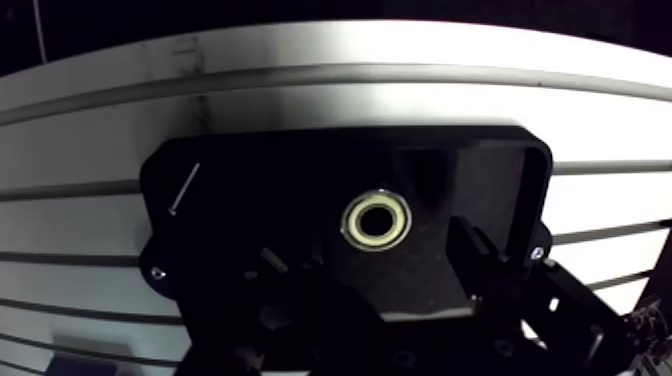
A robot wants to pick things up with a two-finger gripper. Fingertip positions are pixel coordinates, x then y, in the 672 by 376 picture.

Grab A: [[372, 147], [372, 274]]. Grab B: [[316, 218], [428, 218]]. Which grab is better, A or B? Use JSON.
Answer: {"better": "B", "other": "blocked"}

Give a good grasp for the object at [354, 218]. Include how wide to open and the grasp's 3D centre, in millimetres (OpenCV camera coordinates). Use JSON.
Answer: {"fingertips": [[320, 232], [428, 201]], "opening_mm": 56, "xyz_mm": [26, 12, 188]}

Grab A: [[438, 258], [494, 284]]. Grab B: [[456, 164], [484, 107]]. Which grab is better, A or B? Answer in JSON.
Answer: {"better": "B", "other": "misses"}

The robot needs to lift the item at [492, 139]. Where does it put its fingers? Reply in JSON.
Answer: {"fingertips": [[453, 176], [494, 94]]}

